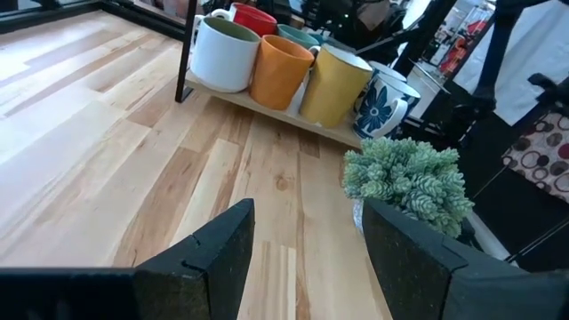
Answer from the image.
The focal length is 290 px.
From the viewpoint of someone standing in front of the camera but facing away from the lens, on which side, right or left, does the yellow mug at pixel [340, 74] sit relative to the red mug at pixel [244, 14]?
right
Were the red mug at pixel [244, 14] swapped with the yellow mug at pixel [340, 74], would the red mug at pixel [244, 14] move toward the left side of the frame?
no
